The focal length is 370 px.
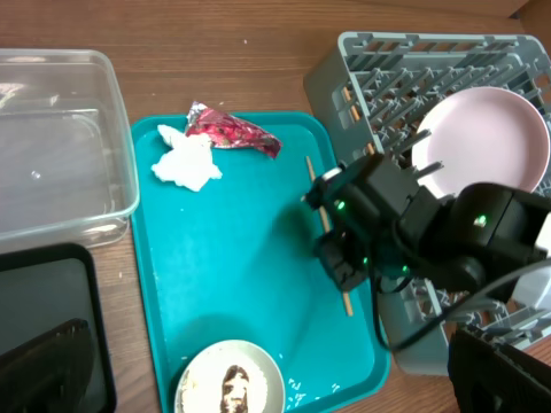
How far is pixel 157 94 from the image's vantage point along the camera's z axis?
0.518m

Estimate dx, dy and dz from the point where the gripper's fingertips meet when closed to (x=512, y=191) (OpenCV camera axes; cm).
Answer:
(18.7, -4.6, 19.7)

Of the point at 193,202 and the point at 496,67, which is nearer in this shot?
the point at 193,202

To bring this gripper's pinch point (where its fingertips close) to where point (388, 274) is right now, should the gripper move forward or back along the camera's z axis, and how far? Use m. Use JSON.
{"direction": "forward", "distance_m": 0.272}

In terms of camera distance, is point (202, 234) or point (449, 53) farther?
point (449, 53)

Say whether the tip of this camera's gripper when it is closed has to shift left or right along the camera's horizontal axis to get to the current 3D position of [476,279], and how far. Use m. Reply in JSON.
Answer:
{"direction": "right", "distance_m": 0.151}

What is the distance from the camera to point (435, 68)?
698 mm

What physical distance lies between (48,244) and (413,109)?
59.5cm

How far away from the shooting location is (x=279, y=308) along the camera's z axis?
48.8cm

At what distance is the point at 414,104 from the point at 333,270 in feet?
1.202

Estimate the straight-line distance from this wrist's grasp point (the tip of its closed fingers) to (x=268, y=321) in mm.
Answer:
400

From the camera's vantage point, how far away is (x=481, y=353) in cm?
8.2

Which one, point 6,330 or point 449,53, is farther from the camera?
point 449,53

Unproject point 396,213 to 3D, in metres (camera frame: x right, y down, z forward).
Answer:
(0.102, 0.006, 0.317)

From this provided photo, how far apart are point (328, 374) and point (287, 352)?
2.58 inches

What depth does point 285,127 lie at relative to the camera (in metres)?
0.574

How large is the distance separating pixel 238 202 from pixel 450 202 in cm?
27.4

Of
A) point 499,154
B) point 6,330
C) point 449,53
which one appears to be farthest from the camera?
point 449,53

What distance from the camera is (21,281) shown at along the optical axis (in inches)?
15.42

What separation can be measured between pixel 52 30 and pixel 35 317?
0.369 meters

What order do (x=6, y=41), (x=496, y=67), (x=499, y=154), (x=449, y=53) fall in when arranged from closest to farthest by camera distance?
(x=6, y=41) → (x=499, y=154) → (x=449, y=53) → (x=496, y=67)

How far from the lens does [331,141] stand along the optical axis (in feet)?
1.905

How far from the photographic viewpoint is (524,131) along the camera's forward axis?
0.501 m

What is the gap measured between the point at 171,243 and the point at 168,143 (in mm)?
126

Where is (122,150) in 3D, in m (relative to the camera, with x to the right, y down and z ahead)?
(-0.158, -0.057, 0.381)

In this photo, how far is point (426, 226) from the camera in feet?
1.059

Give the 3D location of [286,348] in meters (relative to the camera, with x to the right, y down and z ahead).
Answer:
(0.014, 0.182, 0.477)
